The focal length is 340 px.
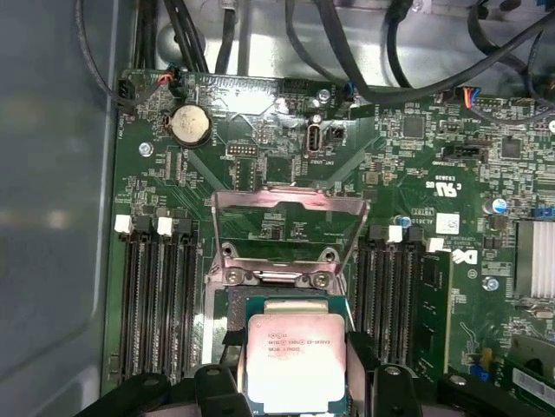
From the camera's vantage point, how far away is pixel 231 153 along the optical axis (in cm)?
18.8

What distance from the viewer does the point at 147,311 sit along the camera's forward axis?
18.2 cm

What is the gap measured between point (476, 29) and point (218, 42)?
14.5 cm

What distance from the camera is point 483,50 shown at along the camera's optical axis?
18.7 centimetres

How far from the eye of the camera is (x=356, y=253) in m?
0.19

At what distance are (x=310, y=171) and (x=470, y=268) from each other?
106 mm

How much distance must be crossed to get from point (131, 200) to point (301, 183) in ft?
0.30

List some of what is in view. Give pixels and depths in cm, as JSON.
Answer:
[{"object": "raised load plate", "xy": [286, 212], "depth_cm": 18.9}]

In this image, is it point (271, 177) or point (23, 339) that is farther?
point (271, 177)

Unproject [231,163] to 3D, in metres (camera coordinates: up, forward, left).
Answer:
(0.027, 0.188, 0.025)

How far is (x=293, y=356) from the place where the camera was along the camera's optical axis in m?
0.14

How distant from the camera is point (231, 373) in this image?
10.6 cm

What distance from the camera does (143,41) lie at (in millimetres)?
201

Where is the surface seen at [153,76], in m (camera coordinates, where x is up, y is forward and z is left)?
(0.075, 0.186, 0.068)

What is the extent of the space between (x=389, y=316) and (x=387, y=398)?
0.333ft

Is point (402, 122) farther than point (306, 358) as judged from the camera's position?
Yes

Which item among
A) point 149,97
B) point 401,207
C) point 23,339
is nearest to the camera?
point 23,339

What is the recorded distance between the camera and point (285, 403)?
14.4 cm
